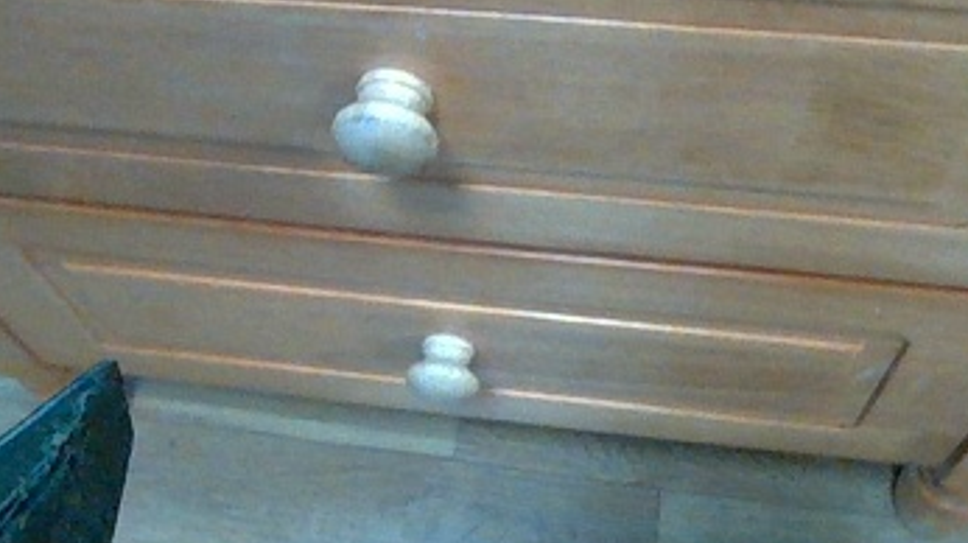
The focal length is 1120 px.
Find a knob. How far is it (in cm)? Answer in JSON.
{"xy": [387, 135], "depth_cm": 25.4}
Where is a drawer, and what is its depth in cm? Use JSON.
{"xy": [611, 345], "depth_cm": 37.4}
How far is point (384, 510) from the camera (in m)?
0.547
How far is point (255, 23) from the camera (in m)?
0.255
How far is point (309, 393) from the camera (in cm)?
46.4
